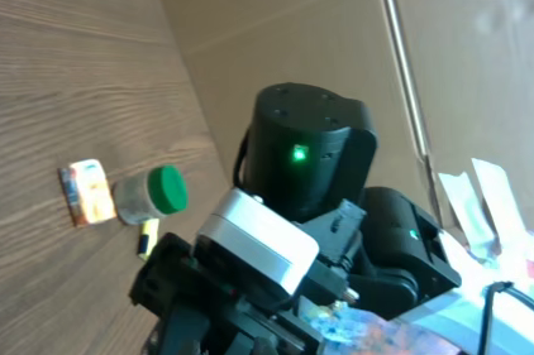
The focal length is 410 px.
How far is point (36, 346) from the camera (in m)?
0.390
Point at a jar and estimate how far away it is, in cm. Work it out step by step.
Location: (149, 195)
Edge pixels: (142, 173), (158, 217)
Span in pixels = √((158 - 142)² + (217 - 173)²) = 47 px
Real span ≈ 6.1 cm
Depth = focal length · real span / span in pixels = 410 · 6.1 / 47 = 53.2 cm
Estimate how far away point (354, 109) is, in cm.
23.3
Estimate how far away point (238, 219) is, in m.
0.161
